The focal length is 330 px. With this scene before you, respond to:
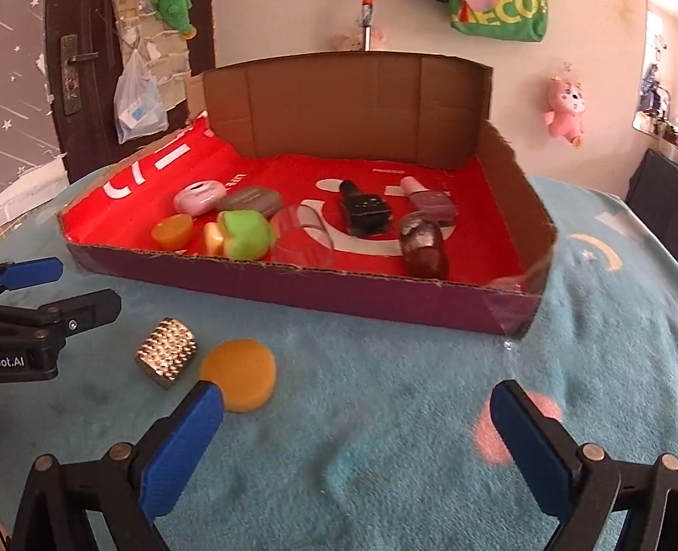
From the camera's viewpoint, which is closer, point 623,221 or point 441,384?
point 441,384

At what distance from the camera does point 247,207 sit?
251 mm

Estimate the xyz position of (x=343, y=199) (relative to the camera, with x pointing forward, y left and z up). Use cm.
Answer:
(25.6, -0.4, 6.1)

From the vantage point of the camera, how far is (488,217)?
0.780ft

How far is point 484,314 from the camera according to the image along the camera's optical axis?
0.505 feet

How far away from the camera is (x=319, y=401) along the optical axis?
145 mm

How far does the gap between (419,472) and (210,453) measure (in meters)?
0.093

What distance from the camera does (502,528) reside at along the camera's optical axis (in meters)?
0.087

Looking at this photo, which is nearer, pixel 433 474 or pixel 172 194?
pixel 433 474

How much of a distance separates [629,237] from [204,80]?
1.864 feet

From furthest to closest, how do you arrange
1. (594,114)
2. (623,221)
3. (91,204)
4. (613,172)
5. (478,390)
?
(613,172) → (594,114) → (623,221) → (91,204) → (478,390)

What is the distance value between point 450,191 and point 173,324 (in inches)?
11.13

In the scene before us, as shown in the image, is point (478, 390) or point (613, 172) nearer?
point (478, 390)

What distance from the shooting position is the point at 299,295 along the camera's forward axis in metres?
0.180

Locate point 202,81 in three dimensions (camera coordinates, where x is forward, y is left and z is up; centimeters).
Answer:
(35.3, 18.6, 26.2)

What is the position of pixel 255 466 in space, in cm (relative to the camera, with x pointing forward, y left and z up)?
(11.8, 3.7, -8.1)

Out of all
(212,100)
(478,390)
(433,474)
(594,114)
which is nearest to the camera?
(433,474)

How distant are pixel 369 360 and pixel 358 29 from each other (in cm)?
122.7

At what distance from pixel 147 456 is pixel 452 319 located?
0.502ft

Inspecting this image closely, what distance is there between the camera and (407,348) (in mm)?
168

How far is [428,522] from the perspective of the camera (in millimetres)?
95

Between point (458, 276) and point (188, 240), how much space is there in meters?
0.209

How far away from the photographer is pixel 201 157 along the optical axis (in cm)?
36.4
